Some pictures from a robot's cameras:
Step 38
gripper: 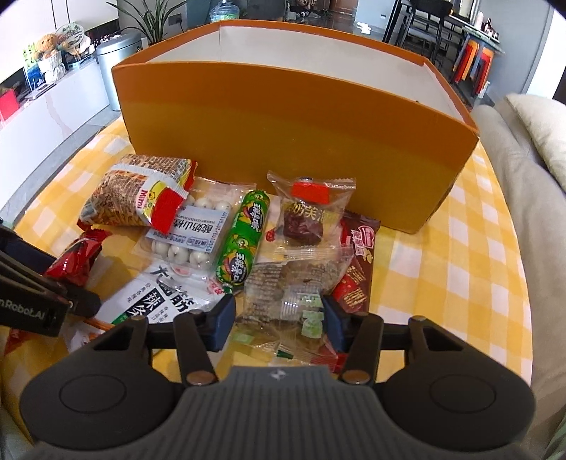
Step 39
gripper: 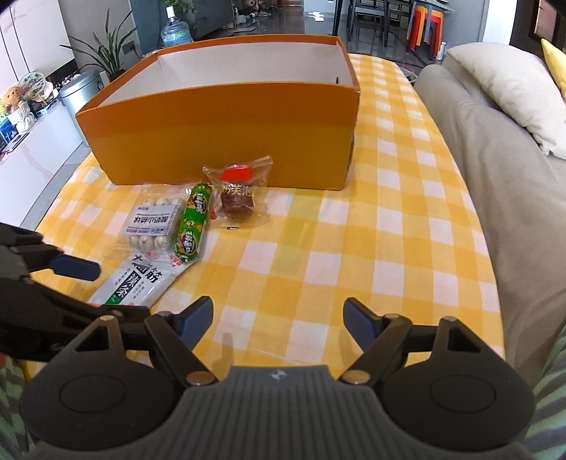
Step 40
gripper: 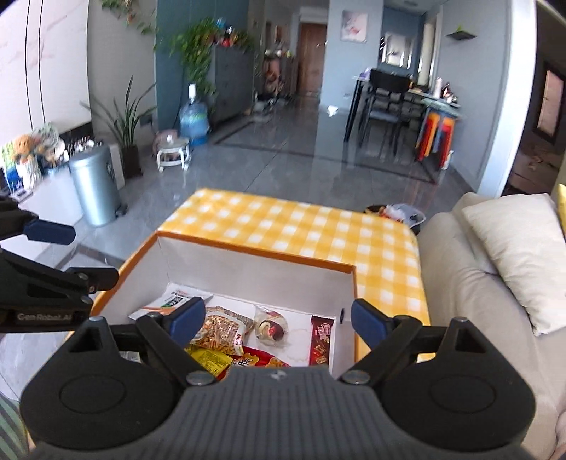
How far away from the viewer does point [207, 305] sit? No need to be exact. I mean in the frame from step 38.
16 cm
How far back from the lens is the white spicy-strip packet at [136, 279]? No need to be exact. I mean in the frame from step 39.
21 cm
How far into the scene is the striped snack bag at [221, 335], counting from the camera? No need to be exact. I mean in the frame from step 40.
31 cm
